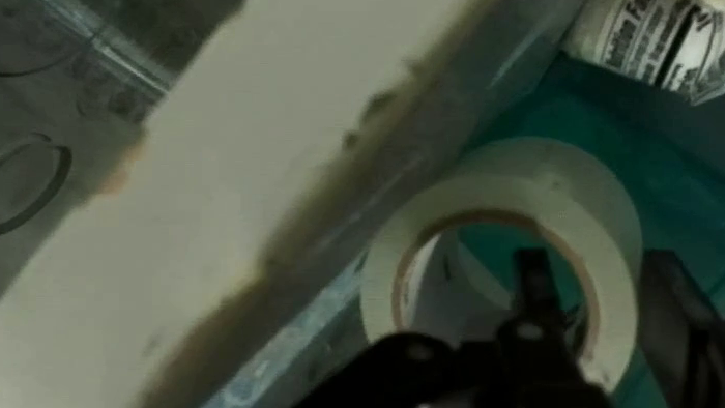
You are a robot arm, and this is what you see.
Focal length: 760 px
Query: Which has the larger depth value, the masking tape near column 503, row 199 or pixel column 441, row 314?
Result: pixel column 441, row 314
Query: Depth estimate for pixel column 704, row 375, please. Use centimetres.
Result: 12 centimetres
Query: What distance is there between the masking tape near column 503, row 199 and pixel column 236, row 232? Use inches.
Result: 3 inches
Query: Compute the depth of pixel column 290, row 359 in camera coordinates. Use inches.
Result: 7 inches
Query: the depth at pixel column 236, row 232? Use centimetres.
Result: 9 centimetres
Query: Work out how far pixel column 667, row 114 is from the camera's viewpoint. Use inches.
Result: 9 inches
